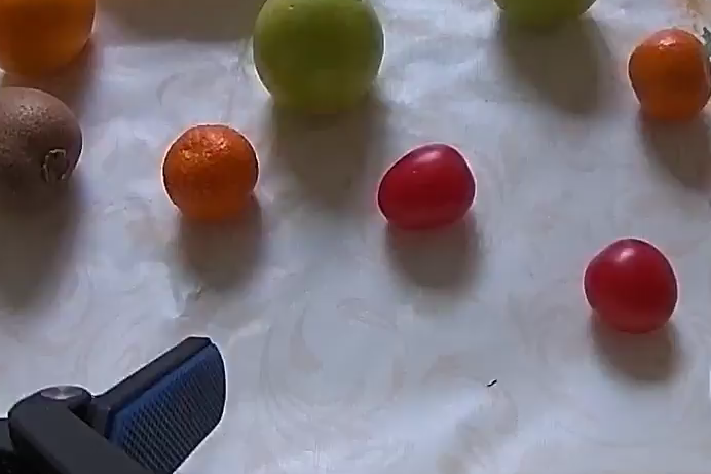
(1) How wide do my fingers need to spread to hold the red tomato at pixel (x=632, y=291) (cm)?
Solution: Around 3.2cm
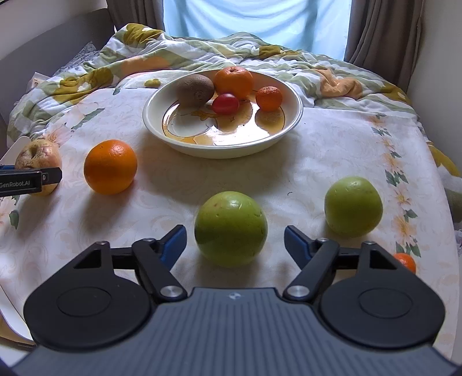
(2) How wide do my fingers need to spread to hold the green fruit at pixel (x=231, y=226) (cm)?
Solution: Around 4.2cm
